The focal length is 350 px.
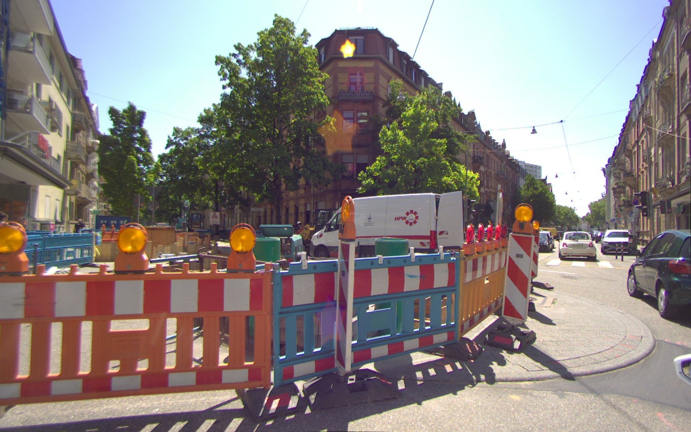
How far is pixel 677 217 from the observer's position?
71.1ft

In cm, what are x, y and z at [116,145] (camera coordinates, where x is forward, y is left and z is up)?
(3321, 2173, 654)

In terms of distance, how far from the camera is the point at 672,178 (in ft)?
75.3

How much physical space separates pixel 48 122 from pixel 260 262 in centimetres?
2298

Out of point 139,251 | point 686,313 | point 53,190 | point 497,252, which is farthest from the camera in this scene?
point 53,190

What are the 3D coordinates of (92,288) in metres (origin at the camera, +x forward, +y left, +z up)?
(8.16, 5.90, -1.55)

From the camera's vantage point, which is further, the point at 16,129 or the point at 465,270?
the point at 16,129

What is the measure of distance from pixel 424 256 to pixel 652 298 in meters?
5.10

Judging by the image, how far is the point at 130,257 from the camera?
14199 millimetres

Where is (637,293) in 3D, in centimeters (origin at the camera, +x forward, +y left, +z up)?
(806, -657, -164)

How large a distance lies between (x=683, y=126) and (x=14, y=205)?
3552cm

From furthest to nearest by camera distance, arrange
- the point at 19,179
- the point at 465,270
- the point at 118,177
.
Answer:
the point at 118,177 → the point at 19,179 → the point at 465,270

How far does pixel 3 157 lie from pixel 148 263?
548 inches

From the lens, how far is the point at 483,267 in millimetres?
4441

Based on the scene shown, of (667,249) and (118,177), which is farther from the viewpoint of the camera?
(118,177)

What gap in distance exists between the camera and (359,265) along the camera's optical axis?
328cm

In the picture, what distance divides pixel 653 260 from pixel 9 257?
1382cm

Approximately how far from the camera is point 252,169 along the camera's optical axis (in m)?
29.5

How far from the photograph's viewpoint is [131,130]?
109ft

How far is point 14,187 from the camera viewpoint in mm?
16849

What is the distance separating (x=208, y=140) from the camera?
166ft

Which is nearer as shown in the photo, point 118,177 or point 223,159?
point 223,159

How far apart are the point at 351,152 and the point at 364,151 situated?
111cm
